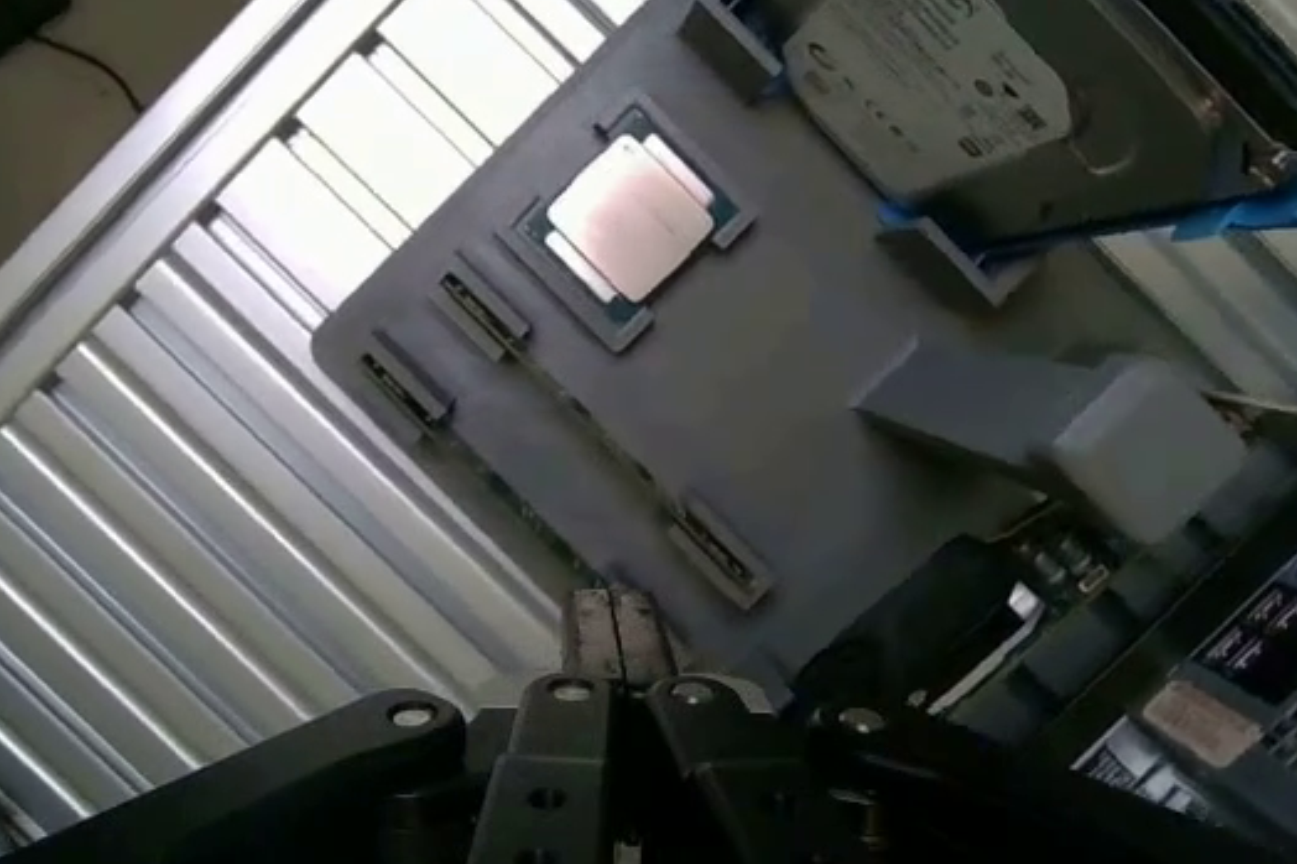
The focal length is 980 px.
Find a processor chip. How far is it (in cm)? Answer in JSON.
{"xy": [634, 214], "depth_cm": 30.6}
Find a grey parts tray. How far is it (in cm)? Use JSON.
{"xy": [676, 432], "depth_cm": 32.3}
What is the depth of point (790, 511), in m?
0.323
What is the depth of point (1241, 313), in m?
0.327
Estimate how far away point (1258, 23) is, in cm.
17.0
